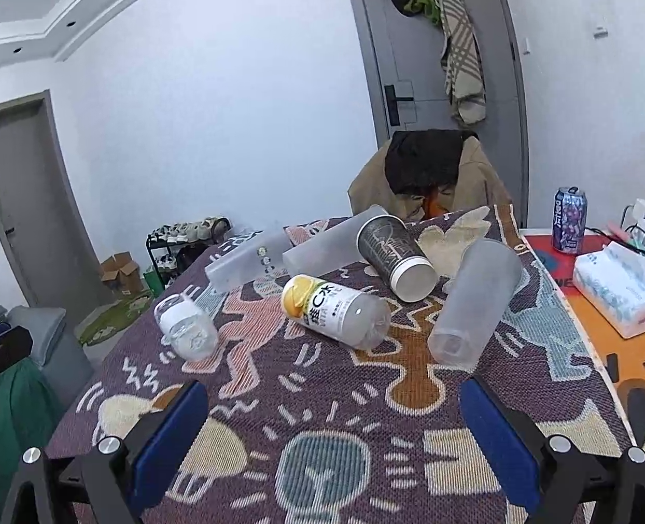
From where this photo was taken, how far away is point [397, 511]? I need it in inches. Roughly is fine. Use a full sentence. The camera sees point [397, 511] at a depth of 7 in.
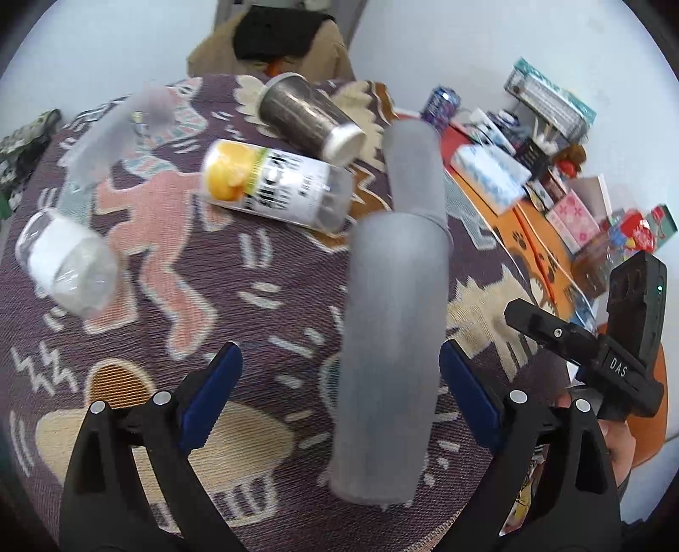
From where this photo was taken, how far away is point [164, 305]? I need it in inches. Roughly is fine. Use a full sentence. The camera sees point [164, 305] at a depth of 7 in.
